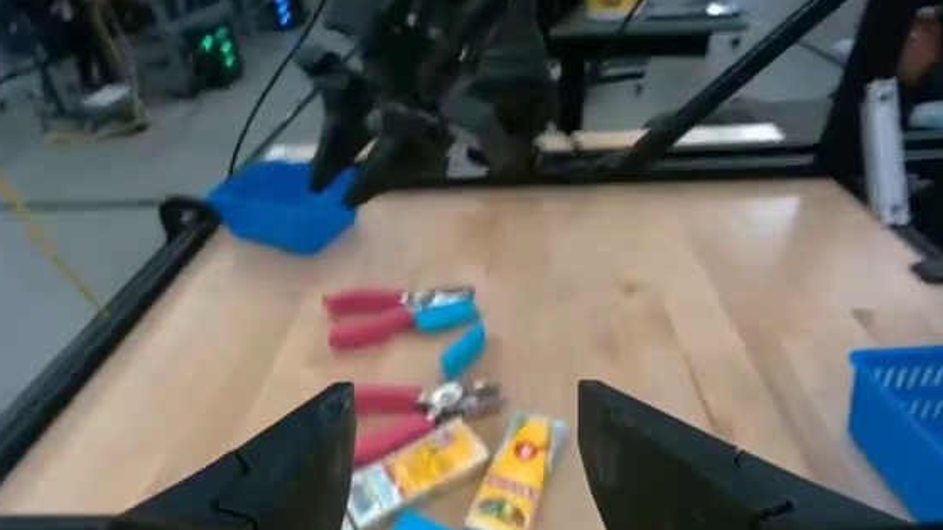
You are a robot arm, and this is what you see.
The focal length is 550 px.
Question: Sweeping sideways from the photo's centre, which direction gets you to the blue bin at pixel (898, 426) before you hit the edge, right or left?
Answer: right

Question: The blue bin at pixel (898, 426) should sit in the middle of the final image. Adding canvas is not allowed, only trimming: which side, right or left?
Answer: left

